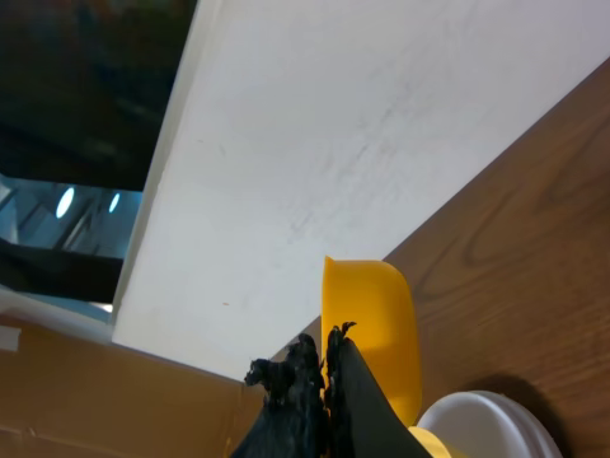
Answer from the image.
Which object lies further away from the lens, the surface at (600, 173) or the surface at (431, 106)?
The surface at (431, 106).
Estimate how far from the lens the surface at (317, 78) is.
0.445 metres.
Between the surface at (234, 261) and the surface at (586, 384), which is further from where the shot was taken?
The surface at (234, 261).
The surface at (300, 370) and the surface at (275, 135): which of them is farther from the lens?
The surface at (275, 135).
